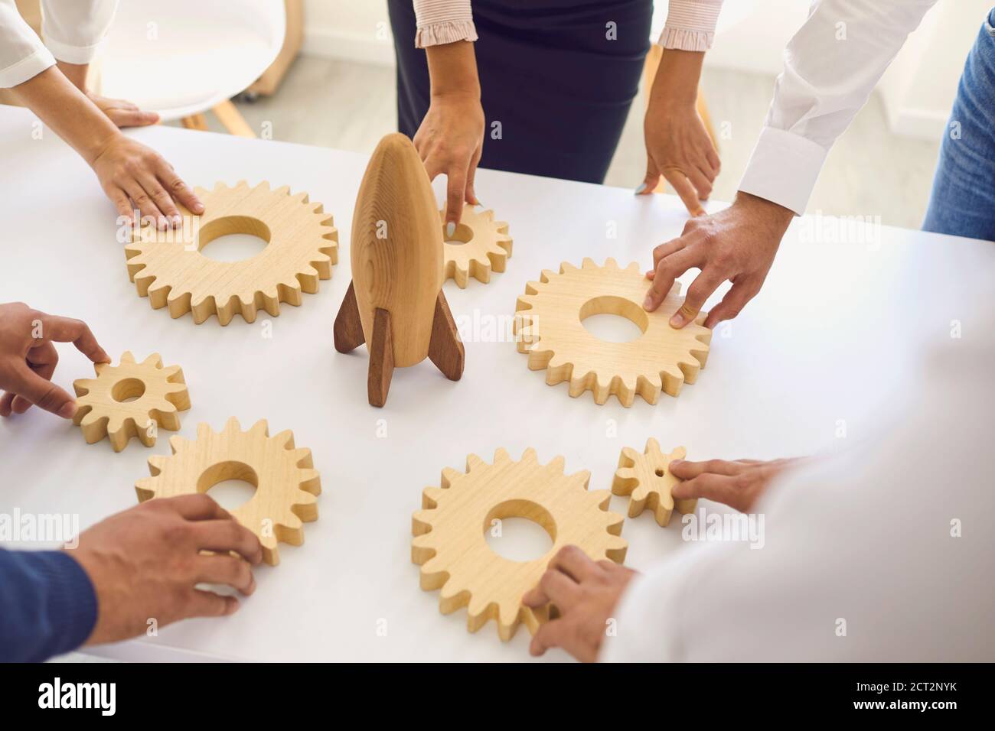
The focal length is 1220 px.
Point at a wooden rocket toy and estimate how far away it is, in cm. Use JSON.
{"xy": [398, 271], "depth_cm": 104.3}
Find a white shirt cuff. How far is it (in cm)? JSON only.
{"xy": [783, 168], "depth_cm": 119.1}
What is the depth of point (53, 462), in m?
1.050
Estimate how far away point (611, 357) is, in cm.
114.0
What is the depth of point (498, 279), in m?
1.233
